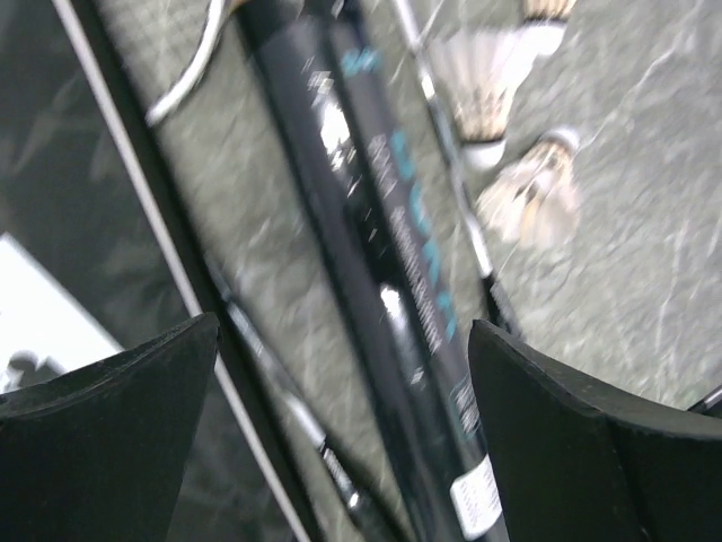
Q: A tight bounding box around the long black tube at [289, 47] must grow to also include the white feather shuttlecock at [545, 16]. Which side edge has to be pushed outward, the right or left one?
Options: left | right
A: right
Q: Seen by the camera, which item is not farther right, the white feather shuttlecock or the long black tube?
Options: the long black tube | the white feather shuttlecock
A: the long black tube
